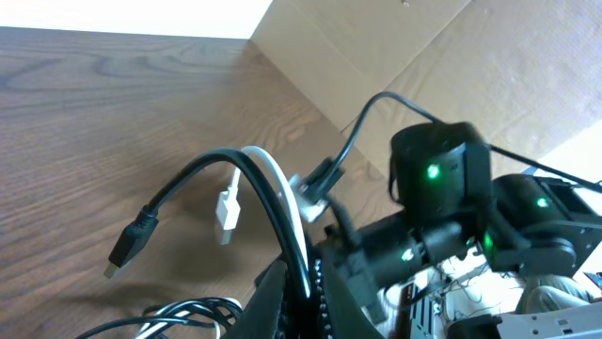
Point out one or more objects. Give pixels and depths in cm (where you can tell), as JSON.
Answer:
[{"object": "cardboard wall", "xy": [395, 47], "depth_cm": 81.0}, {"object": "white plug", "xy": [228, 212]}]

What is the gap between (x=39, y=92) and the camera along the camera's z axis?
38.0 centimetres

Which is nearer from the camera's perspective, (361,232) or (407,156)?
(407,156)

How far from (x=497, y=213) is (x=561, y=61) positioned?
691 millimetres

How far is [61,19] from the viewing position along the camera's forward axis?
0.461 meters

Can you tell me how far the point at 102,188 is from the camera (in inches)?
13.94

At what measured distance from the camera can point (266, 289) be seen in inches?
2.90

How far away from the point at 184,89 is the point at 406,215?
1.584ft

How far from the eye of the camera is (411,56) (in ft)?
2.635

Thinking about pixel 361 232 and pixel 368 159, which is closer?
pixel 361 232

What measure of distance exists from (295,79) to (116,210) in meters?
0.707

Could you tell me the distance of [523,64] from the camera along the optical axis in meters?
0.723

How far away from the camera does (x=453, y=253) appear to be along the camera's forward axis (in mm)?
258

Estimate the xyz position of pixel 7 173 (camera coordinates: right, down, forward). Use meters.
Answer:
(-0.295, 0.004, 0.302)

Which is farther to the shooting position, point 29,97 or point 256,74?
point 256,74

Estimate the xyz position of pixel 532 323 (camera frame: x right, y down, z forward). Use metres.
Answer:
(0.271, 0.181, 0.357)

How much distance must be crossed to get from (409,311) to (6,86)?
0.683 m

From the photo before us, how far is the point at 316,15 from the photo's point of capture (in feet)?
2.795
